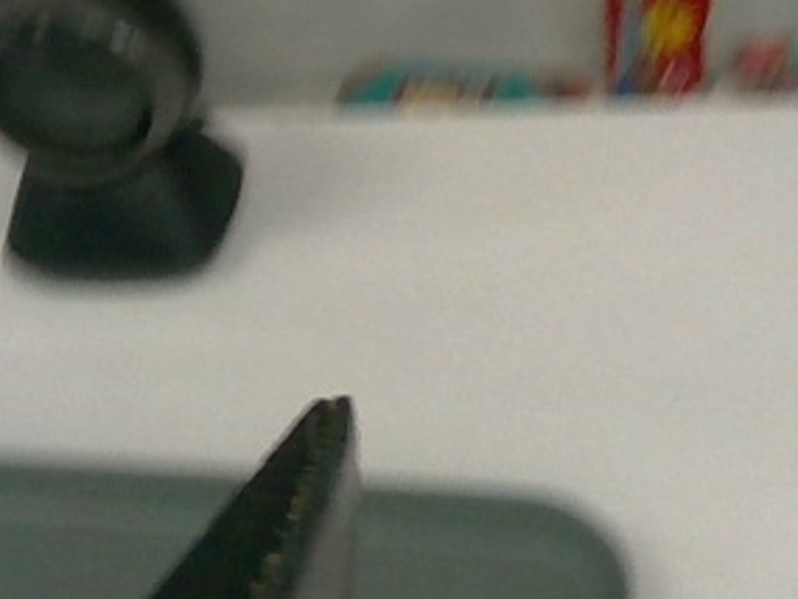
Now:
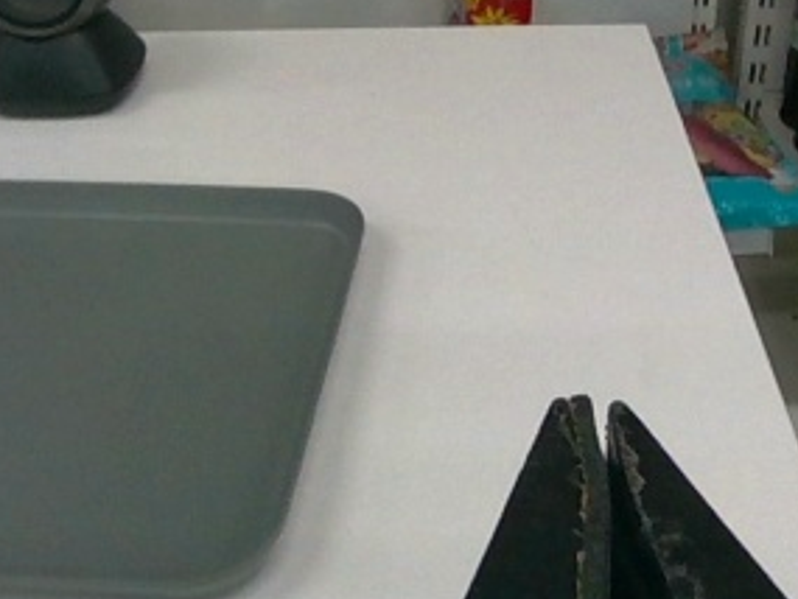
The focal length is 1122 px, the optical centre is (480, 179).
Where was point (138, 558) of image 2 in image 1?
out of view
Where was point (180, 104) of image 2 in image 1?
[301, 259]
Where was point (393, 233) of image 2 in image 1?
[666, 557]
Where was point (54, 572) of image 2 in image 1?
out of view
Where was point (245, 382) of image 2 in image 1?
out of view
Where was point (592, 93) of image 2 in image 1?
out of view
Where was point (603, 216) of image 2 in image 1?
out of view
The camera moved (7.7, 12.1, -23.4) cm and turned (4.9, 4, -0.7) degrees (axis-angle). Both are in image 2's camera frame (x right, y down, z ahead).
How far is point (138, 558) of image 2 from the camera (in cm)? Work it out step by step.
Same point in image 1: out of view, so can't triangulate
Depth ≈ 39.2 cm
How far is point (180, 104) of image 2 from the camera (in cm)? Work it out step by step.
Same point in image 1: (301, 259)
Lens distortion: small
Corrected for the turn = (301, 259) rotated by (-4.9, -4, 0.7) degrees = (216, 355)
Parallax in y = 355 − 104 = 251 px
Pixels from centre = 355 − 179 = 176 px
Depth = (focal length × move down − pixels from centre × move ahead) ÷ parallax = (1122 × 12.1 − 176 × (-23.4)) ÷ 251 = (13576.2 − (-4118.4)) ÷ 251 = 17694.6 ÷ 251 = 70.5 cm
